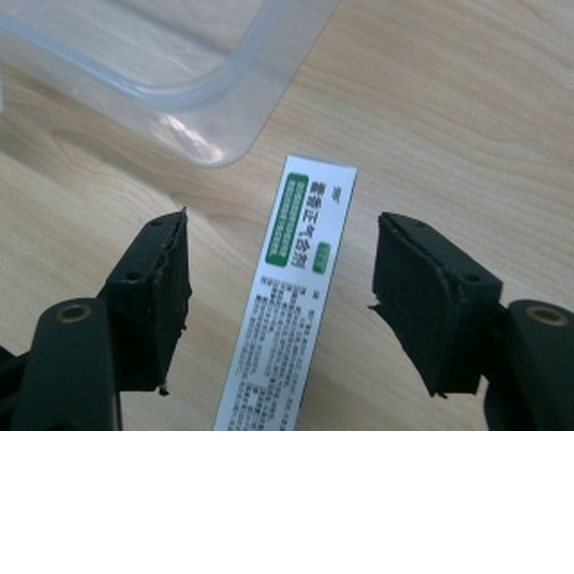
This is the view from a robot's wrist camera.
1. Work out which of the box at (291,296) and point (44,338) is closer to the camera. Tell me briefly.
Point (44,338) is closer to the camera.
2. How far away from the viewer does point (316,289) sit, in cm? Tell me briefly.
I'd say 14.1 cm.
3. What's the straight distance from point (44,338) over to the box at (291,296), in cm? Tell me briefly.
9.0 cm or so.
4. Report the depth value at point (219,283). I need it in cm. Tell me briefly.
Close to 23.3 cm.
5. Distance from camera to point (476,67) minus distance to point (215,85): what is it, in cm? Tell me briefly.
by 11.0 cm
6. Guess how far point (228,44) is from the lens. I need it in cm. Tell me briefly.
Somewhere near 26.6 cm.
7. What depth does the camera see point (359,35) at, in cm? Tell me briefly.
Its depth is about 26.8 cm.
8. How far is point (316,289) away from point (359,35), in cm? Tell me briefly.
About 19.9 cm apart.
